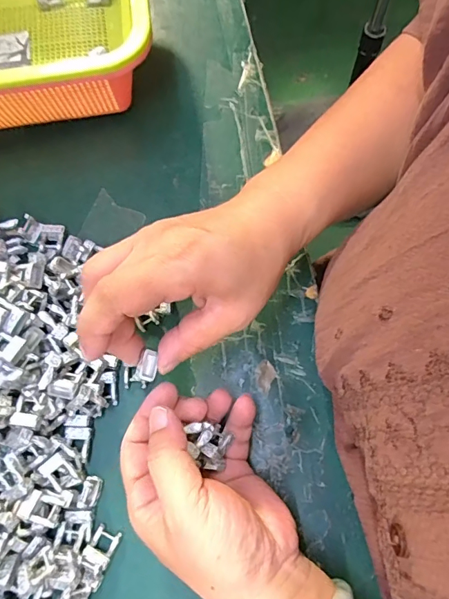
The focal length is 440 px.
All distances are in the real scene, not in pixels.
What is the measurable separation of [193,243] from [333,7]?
1593mm

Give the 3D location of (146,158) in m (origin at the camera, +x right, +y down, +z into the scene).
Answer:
(-0.062, -0.113, 0.358)

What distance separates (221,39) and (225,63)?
0.081ft

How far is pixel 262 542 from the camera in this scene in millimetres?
210

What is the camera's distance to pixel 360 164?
0.265m

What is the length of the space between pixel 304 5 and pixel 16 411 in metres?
1.636

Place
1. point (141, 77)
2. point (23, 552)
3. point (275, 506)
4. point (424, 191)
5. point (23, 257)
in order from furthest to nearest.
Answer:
point (141, 77)
point (23, 257)
point (23, 552)
point (275, 506)
point (424, 191)

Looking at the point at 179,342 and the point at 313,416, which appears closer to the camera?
the point at 179,342

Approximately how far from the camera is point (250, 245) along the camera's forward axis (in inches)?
8.97

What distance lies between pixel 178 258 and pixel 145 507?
0.428 feet

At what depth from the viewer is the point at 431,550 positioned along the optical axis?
0.533 feet

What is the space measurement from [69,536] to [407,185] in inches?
10.83

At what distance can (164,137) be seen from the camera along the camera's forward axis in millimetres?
364

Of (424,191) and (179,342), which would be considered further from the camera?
(179,342)

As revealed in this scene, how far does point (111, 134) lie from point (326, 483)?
30.8cm

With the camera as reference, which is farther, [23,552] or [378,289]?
[23,552]

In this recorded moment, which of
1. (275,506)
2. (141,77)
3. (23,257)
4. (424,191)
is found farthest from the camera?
(141,77)

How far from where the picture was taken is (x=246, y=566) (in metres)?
0.200

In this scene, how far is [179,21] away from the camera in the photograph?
1.306ft

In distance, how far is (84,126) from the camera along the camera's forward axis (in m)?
0.368

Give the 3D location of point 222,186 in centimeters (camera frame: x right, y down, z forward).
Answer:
(-0.2, -8.8, 34.6)

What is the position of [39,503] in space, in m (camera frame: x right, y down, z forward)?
(-0.110, 0.122, 0.264)

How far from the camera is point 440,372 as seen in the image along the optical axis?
0.552 feet
